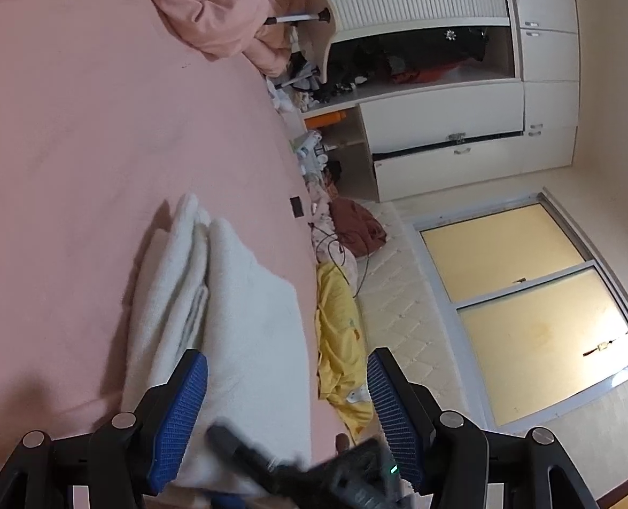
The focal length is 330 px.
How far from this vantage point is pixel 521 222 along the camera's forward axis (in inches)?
66.29

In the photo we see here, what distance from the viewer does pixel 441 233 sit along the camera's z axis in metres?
1.796

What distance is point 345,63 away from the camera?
57.98 inches

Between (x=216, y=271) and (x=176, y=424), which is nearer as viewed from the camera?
(x=176, y=424)

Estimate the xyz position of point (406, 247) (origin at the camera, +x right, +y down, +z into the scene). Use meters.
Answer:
(0.493, -0.038, 1.696)

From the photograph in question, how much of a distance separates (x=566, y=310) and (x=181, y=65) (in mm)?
1703

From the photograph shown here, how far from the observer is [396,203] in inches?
78.32

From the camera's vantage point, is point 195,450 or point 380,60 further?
point 380,60

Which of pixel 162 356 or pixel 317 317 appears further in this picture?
pixel 317 317

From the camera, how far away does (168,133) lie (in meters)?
0.339

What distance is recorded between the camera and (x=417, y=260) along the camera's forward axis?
161.8cm

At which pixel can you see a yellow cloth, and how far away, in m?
(336, 335), 0.974 m

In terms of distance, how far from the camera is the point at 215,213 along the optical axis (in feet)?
1.422

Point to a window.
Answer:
(529, 312)

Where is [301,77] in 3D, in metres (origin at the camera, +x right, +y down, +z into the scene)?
(-0.046, -0.848, 1.405)

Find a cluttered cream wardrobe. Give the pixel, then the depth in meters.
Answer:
[438,120], 1.634 meters

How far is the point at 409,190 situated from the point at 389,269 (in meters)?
0.603

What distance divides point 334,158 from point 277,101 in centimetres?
86.7

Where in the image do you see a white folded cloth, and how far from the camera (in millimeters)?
[246,312], 277 millimeters

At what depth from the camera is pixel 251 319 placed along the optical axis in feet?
0.940

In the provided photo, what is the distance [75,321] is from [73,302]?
0.012 meters

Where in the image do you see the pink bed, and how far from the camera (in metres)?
[22, 120], 0.128 metres
